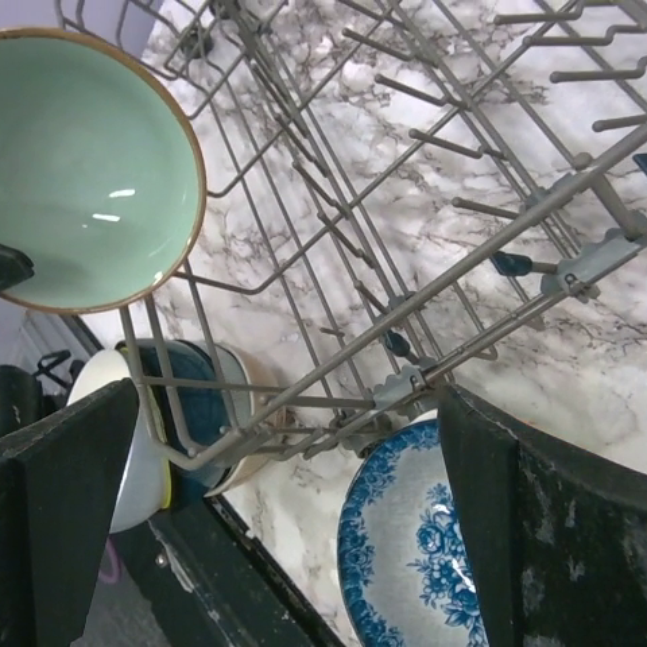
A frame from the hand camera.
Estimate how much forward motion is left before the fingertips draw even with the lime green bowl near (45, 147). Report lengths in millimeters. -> 126
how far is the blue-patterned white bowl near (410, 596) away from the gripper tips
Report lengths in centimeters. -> 17.6
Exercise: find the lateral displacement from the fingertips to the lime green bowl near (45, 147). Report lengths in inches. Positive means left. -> 4.2
